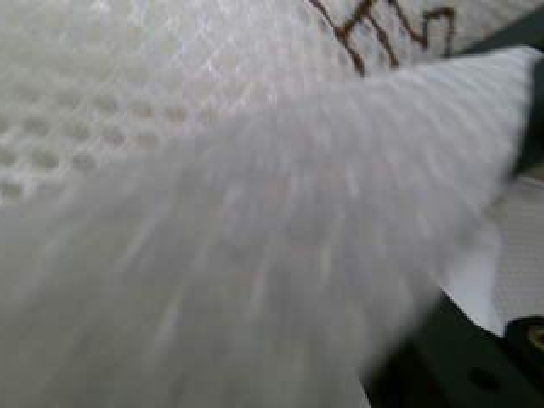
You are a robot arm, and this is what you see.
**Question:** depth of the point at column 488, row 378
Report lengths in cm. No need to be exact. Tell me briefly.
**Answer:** Somewhere near 5 cm.

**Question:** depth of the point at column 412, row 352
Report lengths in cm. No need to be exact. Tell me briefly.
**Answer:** Somewhere near 5 cm.

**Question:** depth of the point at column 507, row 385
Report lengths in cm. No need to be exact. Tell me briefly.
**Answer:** Somewhere near 5 cm.

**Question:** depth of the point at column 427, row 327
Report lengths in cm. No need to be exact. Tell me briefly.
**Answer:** Somewhere near 6 cm.

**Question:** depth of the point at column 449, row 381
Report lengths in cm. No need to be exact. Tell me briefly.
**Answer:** Somewhere near 5 cm.

